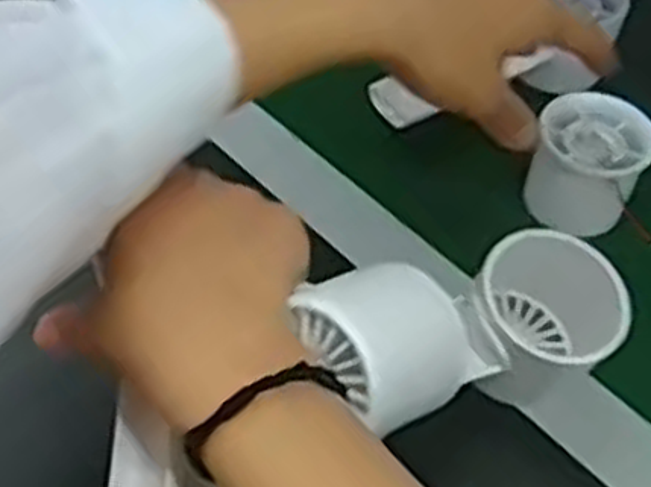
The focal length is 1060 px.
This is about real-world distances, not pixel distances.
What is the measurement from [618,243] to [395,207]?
1.149 ft

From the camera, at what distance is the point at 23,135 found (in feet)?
0.985

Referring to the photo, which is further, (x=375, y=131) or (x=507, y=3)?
(x=375, y=131)

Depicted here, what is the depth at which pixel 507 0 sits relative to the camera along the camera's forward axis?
42.0cm

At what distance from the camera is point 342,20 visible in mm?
379

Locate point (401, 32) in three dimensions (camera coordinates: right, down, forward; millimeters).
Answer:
(27, -77, 390)

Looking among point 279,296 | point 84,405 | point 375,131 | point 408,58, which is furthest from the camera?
point 375,131

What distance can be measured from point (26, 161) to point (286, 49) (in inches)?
4.38

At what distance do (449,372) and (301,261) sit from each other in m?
0.063

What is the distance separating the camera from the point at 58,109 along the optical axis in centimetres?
31.0

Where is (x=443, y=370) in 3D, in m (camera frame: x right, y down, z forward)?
(0.039, 0.043, 0.365)

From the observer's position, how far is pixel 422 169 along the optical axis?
601 millimetres

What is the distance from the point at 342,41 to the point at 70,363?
184 millimetres

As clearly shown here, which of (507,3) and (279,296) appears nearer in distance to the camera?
(279,296)

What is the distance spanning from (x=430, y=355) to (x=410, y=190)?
25.7cm

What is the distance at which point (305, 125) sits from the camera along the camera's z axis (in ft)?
1.973

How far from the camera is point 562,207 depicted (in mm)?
573

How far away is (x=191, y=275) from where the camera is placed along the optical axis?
1.144 ft

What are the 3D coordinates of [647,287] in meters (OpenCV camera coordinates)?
(0.258, 0.034, 0.894)

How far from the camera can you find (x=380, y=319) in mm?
356

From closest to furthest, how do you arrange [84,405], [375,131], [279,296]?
1. [279,296]
2. [84,405]
3. [375,131]

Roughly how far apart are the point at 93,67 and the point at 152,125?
2.6 centimetres
